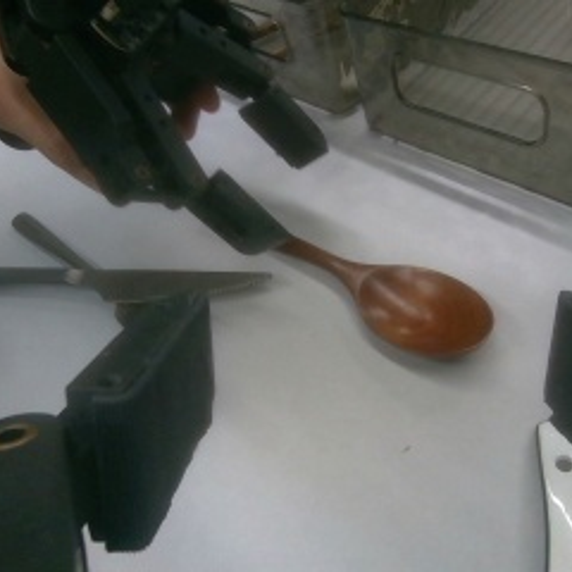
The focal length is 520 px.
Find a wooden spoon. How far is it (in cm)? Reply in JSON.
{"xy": [423, 311], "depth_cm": 22.0}
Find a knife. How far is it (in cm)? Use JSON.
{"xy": [127, 287], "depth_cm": 28.4}
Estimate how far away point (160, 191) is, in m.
0.188
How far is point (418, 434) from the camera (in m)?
0.209
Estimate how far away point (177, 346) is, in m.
0.082
